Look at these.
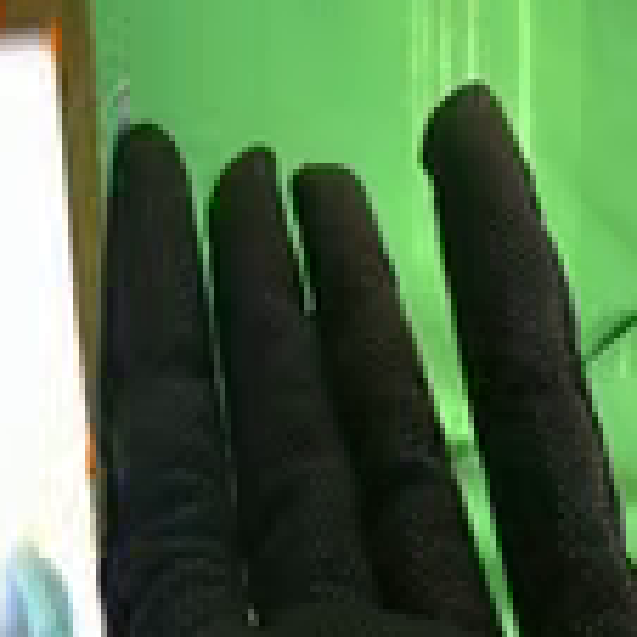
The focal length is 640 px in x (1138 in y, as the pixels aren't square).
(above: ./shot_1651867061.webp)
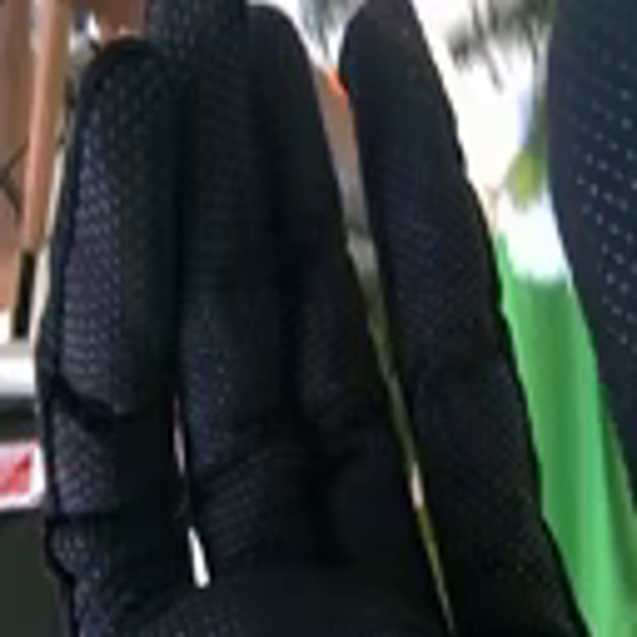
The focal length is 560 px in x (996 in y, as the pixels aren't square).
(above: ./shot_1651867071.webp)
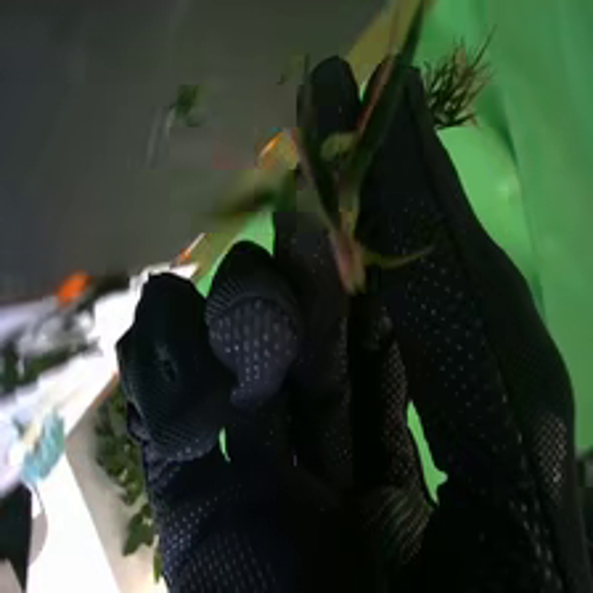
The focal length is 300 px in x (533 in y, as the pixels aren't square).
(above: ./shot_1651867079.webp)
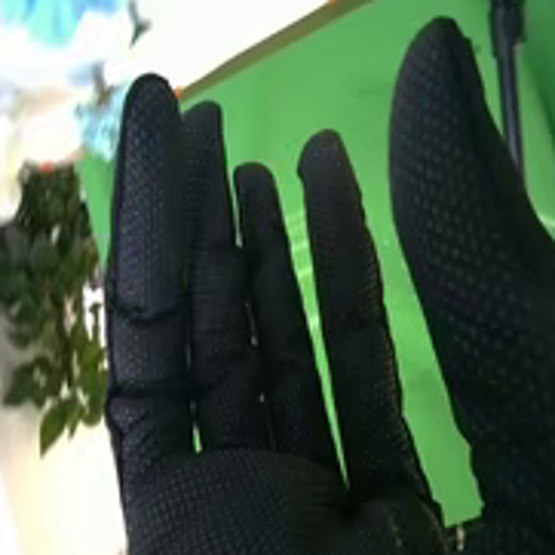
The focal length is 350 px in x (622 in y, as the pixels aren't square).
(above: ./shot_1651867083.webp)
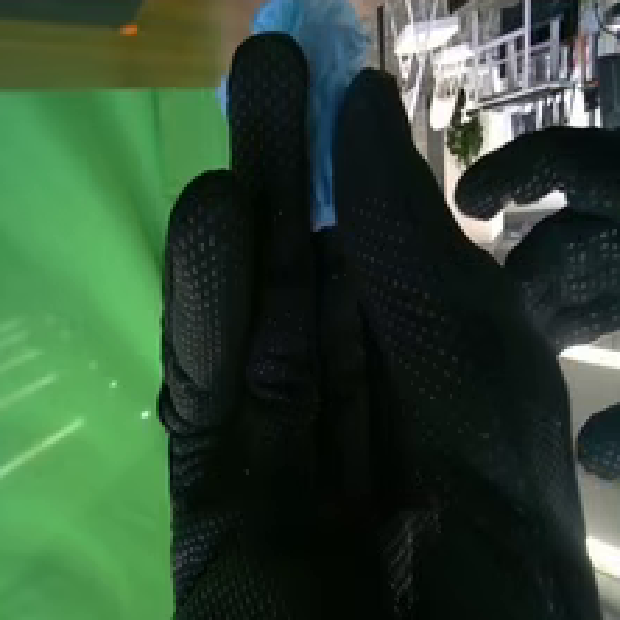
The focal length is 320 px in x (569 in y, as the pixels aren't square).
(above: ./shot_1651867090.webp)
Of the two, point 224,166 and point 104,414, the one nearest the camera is point 104,414.
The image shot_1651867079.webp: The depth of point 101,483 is 2.67 meters.
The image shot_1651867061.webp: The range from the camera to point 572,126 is 1.28 meters.
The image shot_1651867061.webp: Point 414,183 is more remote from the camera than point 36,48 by 0.91 meters.
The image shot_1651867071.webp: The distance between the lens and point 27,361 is 0.61 meters.
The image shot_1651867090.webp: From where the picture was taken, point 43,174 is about 0.91 meters away.
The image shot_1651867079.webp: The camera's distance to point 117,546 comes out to 2.64 meters.
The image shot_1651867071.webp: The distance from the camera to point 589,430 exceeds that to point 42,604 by 0.53 meters.
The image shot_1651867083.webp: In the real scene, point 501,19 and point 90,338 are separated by 3.00 meters, point to point.
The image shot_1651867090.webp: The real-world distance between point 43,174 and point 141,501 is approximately 0.69 meters.
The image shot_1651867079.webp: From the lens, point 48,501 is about 2.49 meters away.
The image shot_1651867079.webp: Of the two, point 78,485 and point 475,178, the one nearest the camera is point 475,178.
